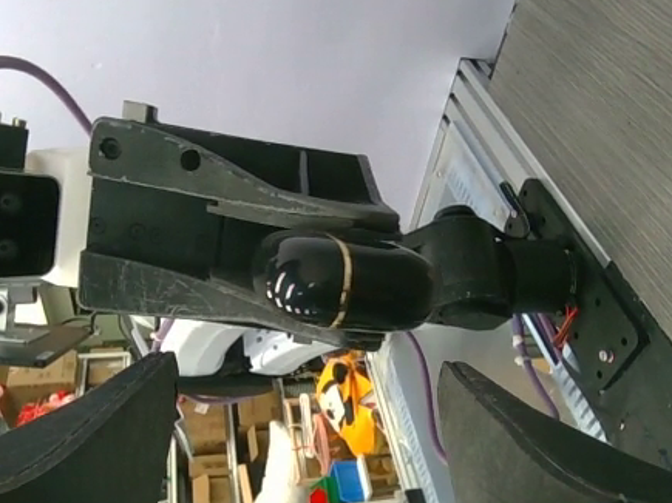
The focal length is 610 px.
Seen from the camera, the surface at (x=325, y=99) lies at a depth of seven hundred twenty-three millimetres.
The depth of the surface at (x=158, y=287) is two hundred fourteen millimetres.
The distance between the lens and the surface at (x=19, y=190) is two hundred twenty-four millimetres.
In terms of distance to the camera, between the surface at (x=166, y=278) and the surface at (x=462, y=105) the larger belongs to the surface at (x=462, y=105).
